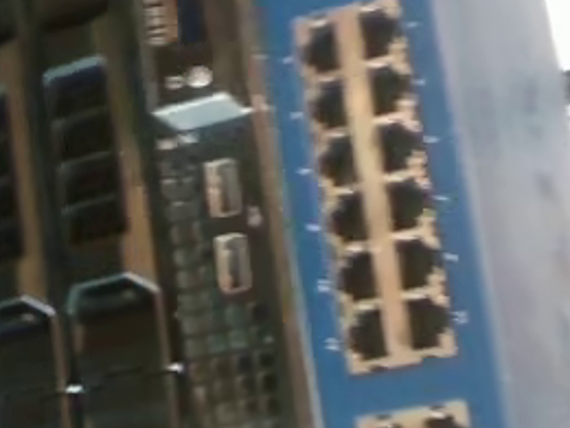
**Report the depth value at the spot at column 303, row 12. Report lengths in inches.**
Approx. 12.7 inches

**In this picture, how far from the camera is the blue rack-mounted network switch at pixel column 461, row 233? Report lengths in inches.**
Approx. 12.1 inches

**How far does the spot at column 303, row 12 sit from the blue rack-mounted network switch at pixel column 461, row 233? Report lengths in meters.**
Approx. 0.066 meters

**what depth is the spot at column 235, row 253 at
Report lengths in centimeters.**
Approx. 31.2 centimeters

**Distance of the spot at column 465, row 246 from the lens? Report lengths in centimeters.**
Approx. 30.5 centimeters

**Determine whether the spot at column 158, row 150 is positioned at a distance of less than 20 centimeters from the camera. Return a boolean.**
False

